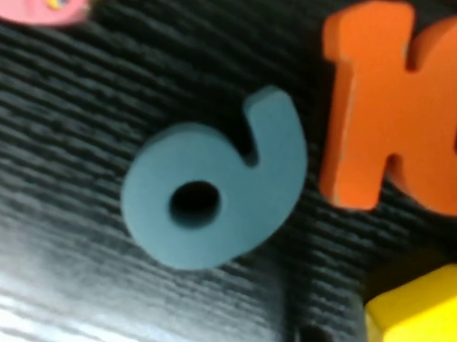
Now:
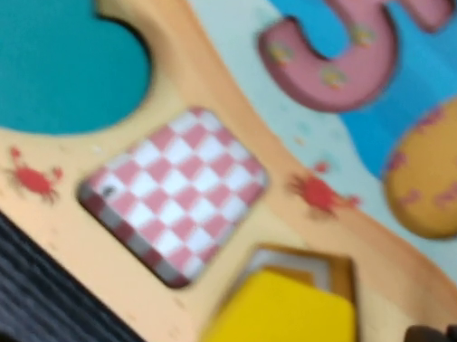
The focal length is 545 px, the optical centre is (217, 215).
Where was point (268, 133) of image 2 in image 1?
out of view
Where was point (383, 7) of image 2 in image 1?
out of view
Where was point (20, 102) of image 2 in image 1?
out of view
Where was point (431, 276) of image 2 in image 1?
out of view
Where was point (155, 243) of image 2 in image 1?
out of view
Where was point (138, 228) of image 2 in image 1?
out of view
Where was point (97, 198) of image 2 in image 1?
out of view
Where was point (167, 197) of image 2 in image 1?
out of view
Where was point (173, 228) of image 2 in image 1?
out of view
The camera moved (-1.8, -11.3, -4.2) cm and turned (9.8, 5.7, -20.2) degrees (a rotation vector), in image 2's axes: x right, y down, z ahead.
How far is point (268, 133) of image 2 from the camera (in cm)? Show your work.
Match in image 1: out of view, so can't triangulate
Depth ≈ 11.7 cm
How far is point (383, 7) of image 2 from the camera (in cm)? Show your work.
Match in image 1: out of view, so can't triangulate
Depth ≈ 11.3 cm
